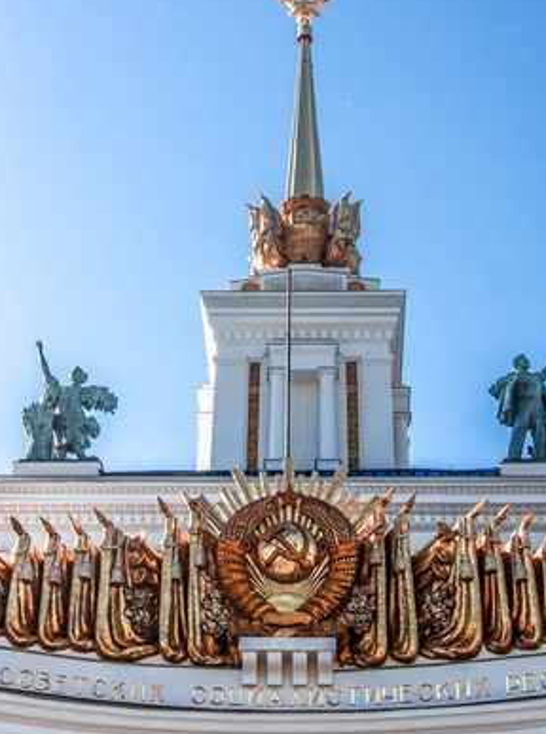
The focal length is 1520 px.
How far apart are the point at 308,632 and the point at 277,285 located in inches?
491

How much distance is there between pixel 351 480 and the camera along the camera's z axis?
75.1 feet

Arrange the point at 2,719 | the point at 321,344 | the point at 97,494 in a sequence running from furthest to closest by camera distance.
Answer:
the point at 321,344 > the point at 97,494 > the point at 2,719

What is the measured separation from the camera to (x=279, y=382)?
26.5 metres

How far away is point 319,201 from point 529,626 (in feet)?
49.2

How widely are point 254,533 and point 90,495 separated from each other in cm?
657

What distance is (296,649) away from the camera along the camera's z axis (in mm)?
16193

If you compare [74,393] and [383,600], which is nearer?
[383,600]

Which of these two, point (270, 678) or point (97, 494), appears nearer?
point (270, 678)

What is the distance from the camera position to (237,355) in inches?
1065

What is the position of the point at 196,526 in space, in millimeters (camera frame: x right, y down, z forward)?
(-853, 1770, 16946)

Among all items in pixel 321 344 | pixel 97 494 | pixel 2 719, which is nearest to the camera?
pixel 2 719

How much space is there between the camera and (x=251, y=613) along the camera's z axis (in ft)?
54.1

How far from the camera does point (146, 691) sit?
1605 centimetres

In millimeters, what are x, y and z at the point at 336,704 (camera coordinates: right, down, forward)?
(668, 3539, 16035)

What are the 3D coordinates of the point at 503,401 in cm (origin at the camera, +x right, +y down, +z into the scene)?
(389, 58, 2557)

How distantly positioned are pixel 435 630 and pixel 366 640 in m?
0.74

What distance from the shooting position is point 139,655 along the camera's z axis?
53.3 ft

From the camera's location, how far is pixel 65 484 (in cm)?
2304

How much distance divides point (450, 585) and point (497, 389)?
31.4 ft

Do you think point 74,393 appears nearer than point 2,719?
No

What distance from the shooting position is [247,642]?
16.3 m

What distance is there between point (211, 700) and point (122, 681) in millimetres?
957
